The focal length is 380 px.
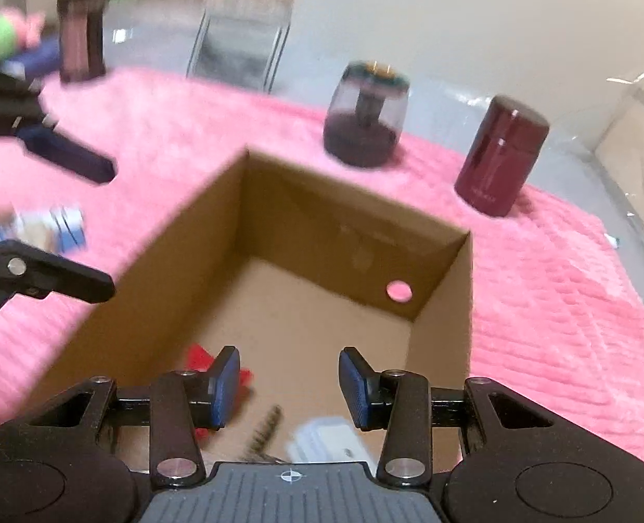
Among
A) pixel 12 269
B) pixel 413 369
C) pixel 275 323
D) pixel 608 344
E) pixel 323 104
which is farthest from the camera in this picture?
pixel 323 104

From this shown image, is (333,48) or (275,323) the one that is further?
(333,48)

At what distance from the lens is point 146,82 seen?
0.714 metres

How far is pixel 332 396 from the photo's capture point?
326 mm

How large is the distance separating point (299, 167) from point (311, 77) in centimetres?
72.6

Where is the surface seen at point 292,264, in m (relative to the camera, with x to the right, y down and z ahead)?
(-0.031, 0.004, 0.405)

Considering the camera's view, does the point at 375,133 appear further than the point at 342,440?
Yes

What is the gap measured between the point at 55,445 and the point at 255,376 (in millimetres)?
279

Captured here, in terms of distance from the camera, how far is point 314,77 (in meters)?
0.941

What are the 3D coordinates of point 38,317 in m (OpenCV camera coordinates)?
(-0.271, 0.055, 0.301)

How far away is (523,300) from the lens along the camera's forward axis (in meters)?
0.471

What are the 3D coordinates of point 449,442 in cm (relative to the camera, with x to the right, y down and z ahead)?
(7.0, 9.6, 18.5)

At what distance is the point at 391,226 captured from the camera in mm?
338

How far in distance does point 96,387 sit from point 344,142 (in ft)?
1.896

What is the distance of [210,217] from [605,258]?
71.6 cm

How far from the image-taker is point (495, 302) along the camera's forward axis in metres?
0.458

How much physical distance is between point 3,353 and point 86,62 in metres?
0.724

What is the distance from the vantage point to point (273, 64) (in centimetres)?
77.7

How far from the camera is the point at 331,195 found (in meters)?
0.336

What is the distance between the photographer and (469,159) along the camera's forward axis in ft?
2.064

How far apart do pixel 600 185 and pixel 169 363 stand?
1.275 metres

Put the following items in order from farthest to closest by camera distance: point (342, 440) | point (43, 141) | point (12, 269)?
point (342, 440), point (43, 141), point (12, 269)

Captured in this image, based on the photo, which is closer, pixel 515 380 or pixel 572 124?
pixel 515 380
